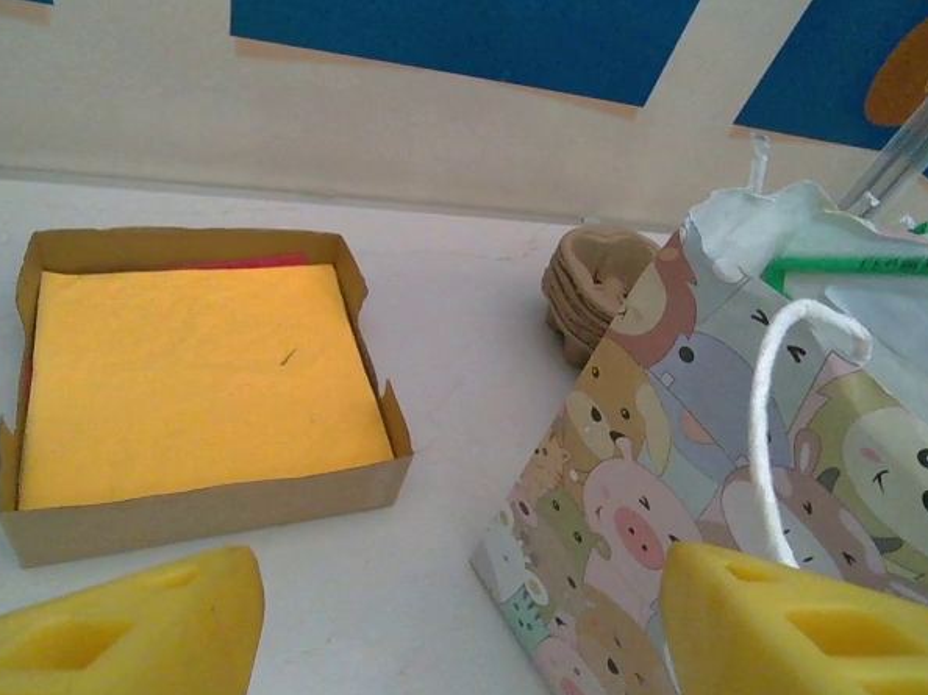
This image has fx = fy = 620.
<question>Hey, is the brown cardboard box seen at [63, 534] within 10 cm of your fingertips right now?</question>
<answer>no</answer>
<question>Hey, is the yellow sheet seen at [180, 380] within 58 cm of your fingertips right now?</question>
<answer>yes</answer>
<question>Hey, is the animal-print gift bag seen at [635, 472] within 20 cm of your fingertips right now?</question>
<answer>yes</answer>
